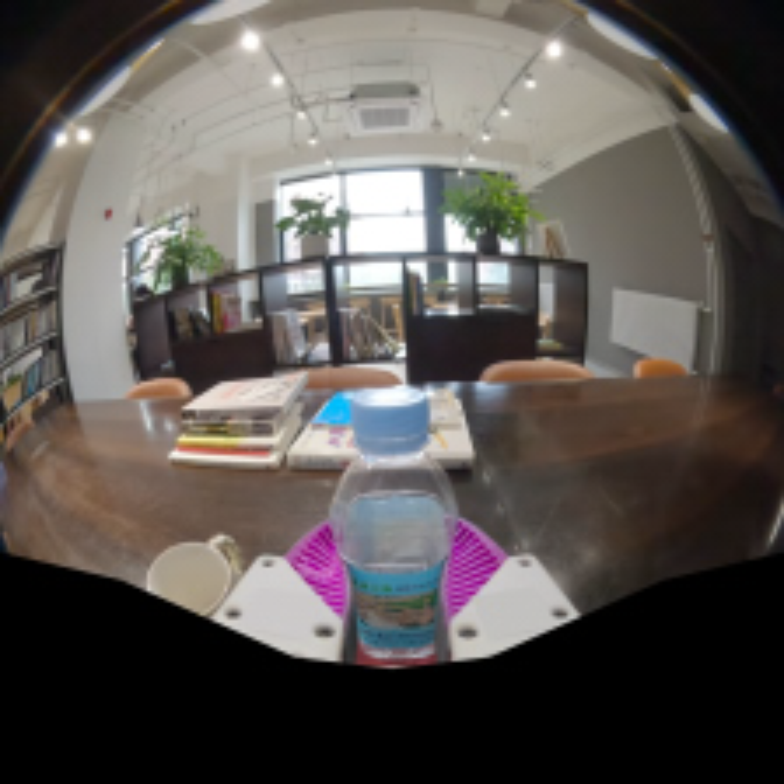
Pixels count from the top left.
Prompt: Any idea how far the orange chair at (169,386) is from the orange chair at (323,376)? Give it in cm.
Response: About 59.7 cm apart.

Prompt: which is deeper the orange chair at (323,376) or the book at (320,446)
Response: I think the orange chair.

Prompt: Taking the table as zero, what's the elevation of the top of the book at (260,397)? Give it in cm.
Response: Its top is 8.2 cm up.

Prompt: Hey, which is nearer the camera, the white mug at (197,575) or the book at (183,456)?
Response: The white mug is the nearer one.

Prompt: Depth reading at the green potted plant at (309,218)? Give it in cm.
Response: 157.1 cm.

